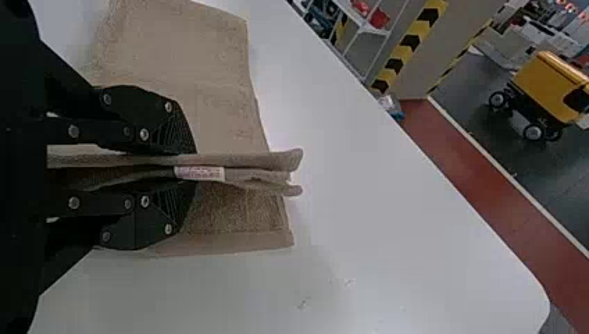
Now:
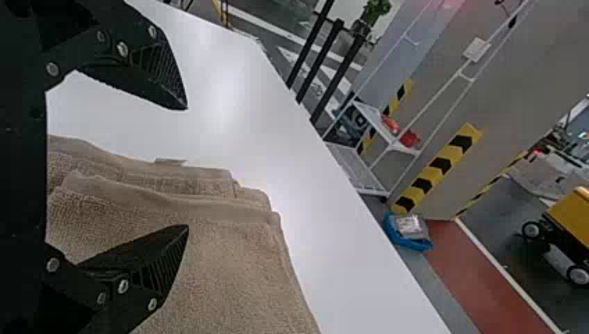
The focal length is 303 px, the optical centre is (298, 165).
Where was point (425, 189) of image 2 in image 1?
[397, 69]
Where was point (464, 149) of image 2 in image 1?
[431, 23]
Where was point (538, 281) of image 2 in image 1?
[497, 141]
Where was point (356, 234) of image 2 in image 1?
[322, 63]
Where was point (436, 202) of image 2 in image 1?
[408, 81]
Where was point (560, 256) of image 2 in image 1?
[520, 119]
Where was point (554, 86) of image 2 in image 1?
out of view
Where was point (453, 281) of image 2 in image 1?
[424, 147]
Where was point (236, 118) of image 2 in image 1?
out of view
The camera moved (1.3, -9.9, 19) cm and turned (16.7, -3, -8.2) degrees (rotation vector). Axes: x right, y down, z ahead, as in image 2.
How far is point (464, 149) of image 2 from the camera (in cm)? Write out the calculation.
Same point in image 1: (431, 23)
Lens distortion: small
Without the rotation = (431, 23) rotated by (-16.7, 3, 8.2) degrees = (451, 138)
Disparity in x = 451 - 464 = -13 px
Pixels from centre = 451 - 298 = 153 px
Depth = (focal length × move right - pixels from centre × move ahead) / disparity = (303 × 1.3 - 153 × 19) / (-13) = (393.9 - 2907) / (-13) = -2513.1 / (-13) = 193.3 cm
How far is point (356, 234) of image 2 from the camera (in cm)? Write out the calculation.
Same point in image 1: (322, 63)
Lens distortion: small
Without the rotation = (322, 63) rotated by (-16.7, 3, 8.2) degrees = (344, 160)
Disparity in y = 160 - 234 = -74 px
Pixels from centre = 160 - 165 = -5 px
Depth = (focal length × move down - pixels from centre × move ahead) / disparity = (303 × (-9.9) - (-5) × 19) / (-74) = (-2999.7 - (-95)) / (-74) = -2904.7 / (-74) = 39.3 cm
